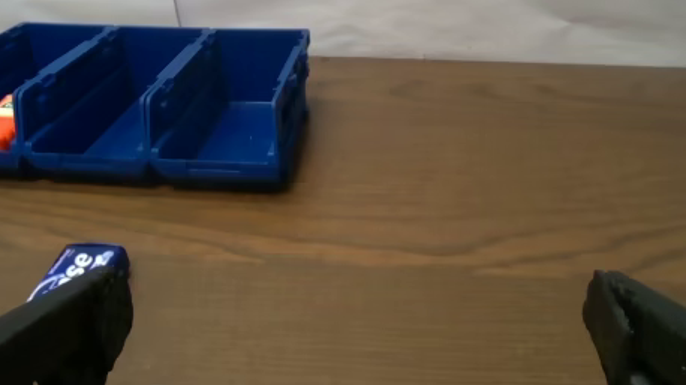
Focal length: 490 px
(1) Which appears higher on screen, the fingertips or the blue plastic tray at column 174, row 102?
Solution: the blue plastic tray at column 174, row 102
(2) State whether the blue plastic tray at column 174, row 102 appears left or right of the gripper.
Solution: left
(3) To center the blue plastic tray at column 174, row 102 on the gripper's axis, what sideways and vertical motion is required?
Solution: left 152 mm / down 94 mm
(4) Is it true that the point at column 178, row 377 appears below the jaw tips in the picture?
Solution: yes
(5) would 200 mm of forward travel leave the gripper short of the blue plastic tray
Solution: yes
